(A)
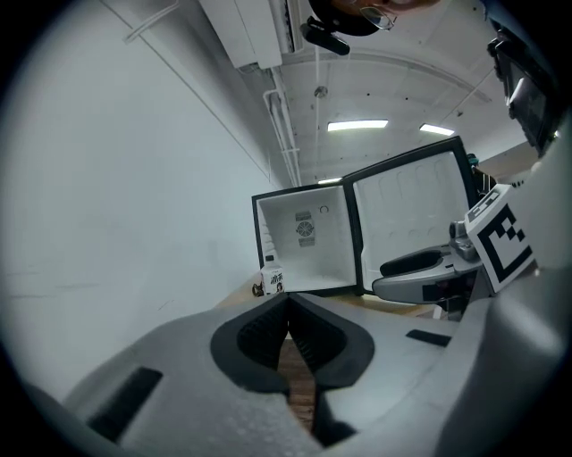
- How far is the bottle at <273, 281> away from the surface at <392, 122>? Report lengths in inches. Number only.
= 190.9
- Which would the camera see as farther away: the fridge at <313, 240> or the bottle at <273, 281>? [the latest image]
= fridge
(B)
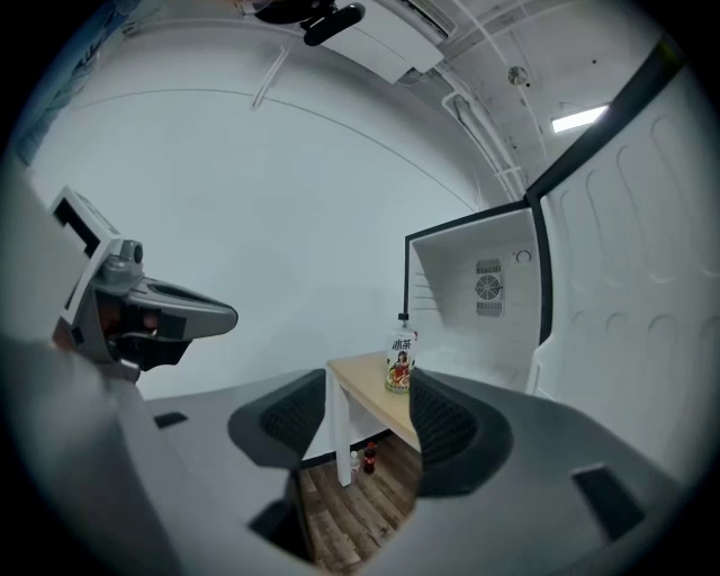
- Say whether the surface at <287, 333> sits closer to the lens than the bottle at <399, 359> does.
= No.
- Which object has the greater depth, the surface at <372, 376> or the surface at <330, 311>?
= surface at <330, 311>
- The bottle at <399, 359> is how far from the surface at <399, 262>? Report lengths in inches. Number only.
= 30.6
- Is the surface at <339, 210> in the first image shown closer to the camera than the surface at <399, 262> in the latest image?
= Yes.
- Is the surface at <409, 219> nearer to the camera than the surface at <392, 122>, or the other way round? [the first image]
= surface at <409, 219>
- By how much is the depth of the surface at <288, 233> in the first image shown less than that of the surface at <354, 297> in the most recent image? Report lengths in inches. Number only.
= 5.9
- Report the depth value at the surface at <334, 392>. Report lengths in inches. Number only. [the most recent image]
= 24.8
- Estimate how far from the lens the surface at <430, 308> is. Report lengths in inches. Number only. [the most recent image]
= 23.6
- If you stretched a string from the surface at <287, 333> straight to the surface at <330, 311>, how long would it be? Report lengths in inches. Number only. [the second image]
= 9.1
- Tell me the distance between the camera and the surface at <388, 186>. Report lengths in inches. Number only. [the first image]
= 14.1
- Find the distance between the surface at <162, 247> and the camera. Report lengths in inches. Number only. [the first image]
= 18.3
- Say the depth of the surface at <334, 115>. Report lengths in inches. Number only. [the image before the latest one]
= 100.7
